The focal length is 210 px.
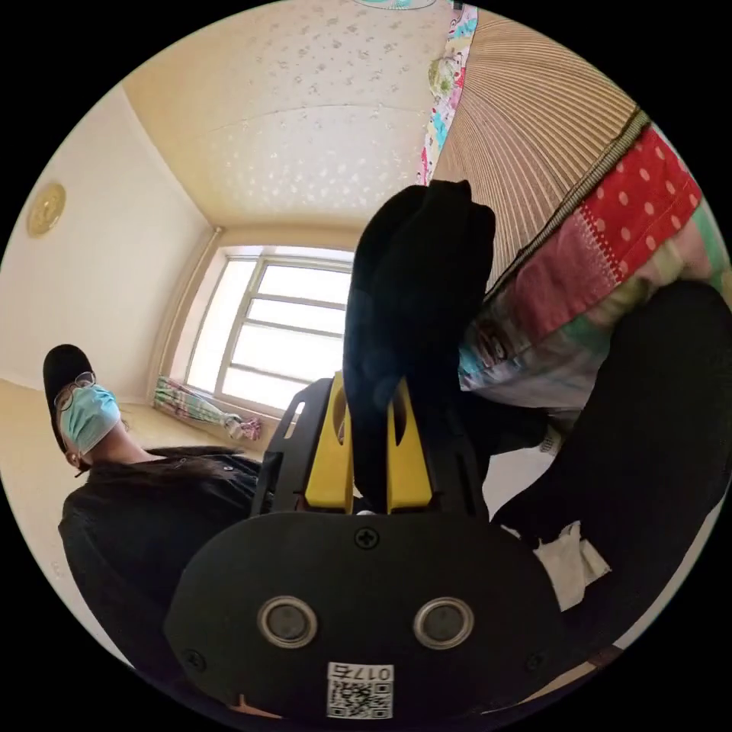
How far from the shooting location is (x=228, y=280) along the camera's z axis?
226.0 centimetres

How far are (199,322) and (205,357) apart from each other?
0.477m

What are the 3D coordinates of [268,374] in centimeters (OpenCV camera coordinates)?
(-102.7, 2.0, 206.7)

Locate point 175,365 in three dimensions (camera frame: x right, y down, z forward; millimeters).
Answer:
(-2321, -79, 1952)

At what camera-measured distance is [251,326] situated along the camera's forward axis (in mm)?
2153

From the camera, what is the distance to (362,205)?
166.4 centimetres

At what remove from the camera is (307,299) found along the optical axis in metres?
2.146

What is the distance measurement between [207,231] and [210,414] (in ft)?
7.799

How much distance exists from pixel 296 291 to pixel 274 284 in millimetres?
327

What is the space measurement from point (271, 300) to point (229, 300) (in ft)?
2.156

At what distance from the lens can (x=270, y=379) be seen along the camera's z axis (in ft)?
6.757

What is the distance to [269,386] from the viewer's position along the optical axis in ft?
6.719

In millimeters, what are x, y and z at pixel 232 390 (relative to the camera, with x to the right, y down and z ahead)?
(-1497, 199, 2078)

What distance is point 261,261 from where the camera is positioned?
87.76 inches

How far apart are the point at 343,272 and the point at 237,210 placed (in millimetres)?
1552

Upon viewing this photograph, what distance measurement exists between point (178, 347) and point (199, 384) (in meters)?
0.530

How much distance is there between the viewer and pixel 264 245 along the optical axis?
2054mm

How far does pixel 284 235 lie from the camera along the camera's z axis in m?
2.052
